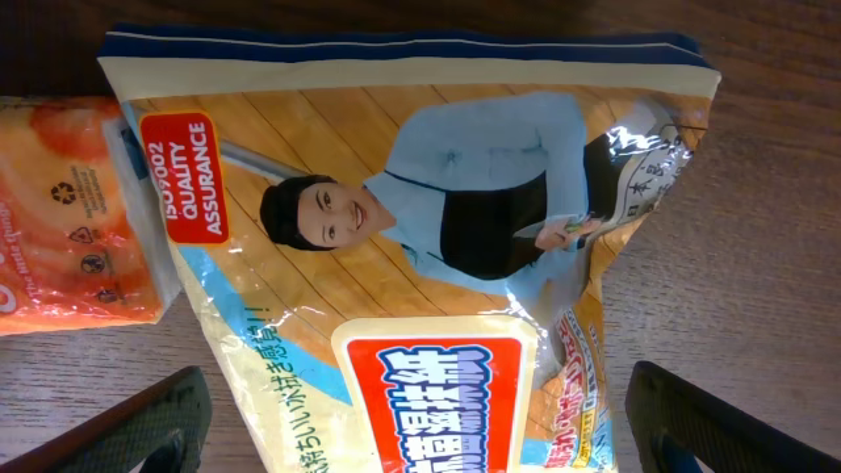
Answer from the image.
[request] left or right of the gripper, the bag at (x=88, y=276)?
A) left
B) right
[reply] A
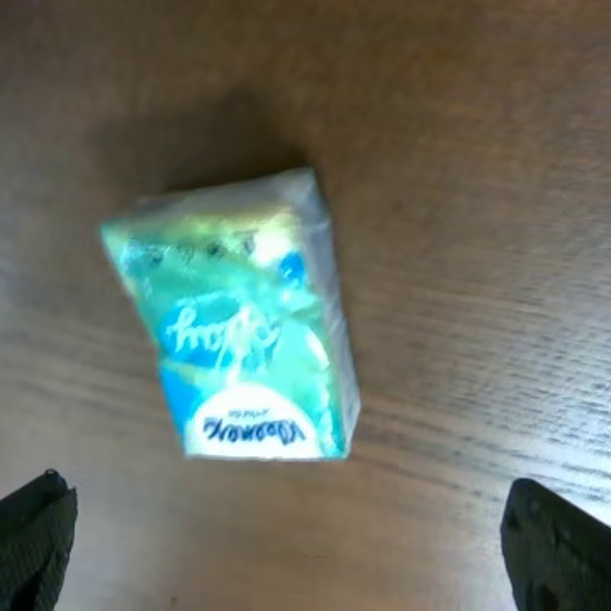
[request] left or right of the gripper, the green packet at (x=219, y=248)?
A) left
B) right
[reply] A
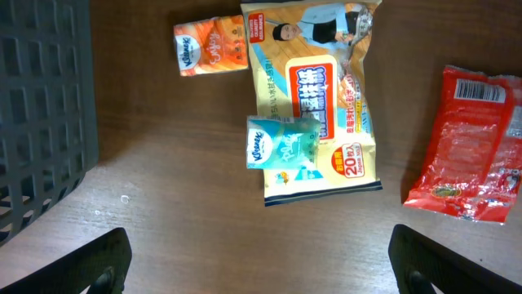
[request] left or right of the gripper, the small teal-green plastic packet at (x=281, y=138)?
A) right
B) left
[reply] A
